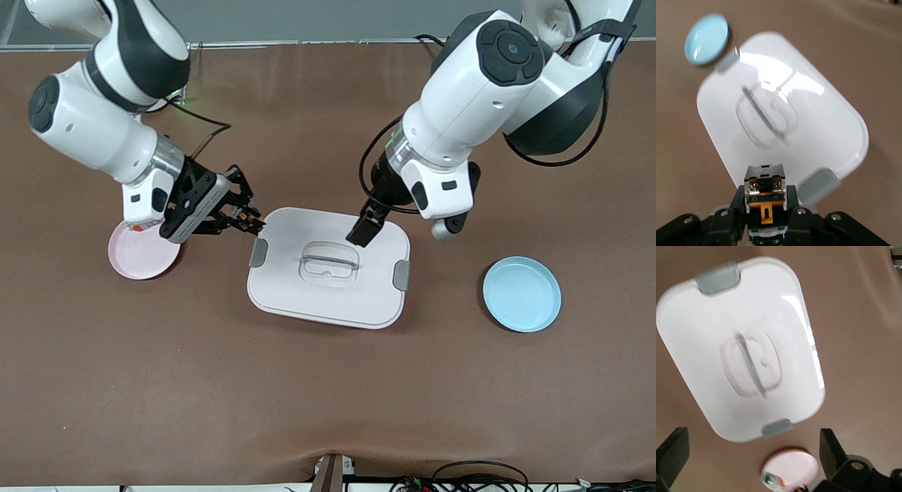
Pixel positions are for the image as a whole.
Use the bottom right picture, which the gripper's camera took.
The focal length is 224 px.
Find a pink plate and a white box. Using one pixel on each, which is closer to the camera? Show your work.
Pink plate: pixel (791, 464), depth ≈ 71.0 cm
White box: pixel (697, 354), depth ≈ 36.5 cm
Comparison: 36.5 < 71.0
Closer: white box
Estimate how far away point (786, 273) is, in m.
0.341
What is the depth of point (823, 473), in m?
0.782
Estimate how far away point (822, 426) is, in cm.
68.9
